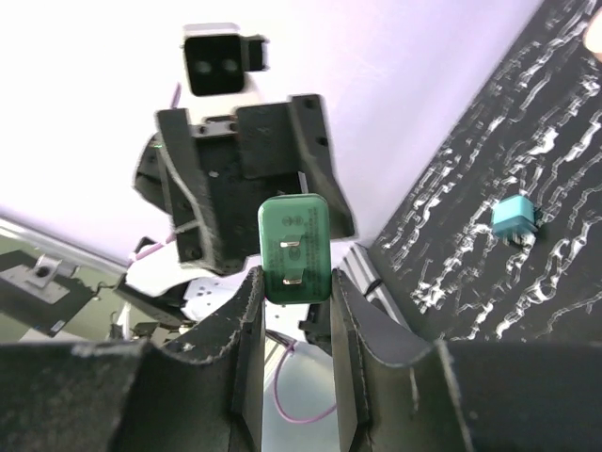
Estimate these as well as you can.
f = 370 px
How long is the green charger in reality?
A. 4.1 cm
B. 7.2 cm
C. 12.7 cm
A
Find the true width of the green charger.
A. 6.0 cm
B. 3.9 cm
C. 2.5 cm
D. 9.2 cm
C
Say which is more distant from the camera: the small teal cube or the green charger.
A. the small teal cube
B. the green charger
A
